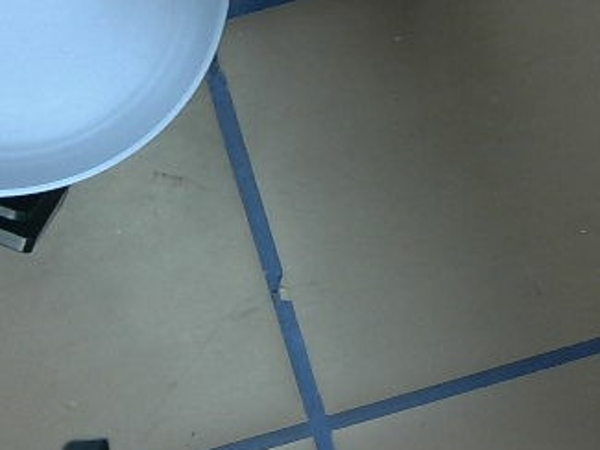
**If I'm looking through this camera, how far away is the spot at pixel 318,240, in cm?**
46.6cm

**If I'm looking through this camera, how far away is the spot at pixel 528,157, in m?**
0.462m

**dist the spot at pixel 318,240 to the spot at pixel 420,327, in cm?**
7.8cm

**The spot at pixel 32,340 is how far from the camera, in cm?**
46.8cm

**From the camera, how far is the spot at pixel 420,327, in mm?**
486mm

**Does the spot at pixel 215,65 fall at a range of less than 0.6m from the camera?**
yes

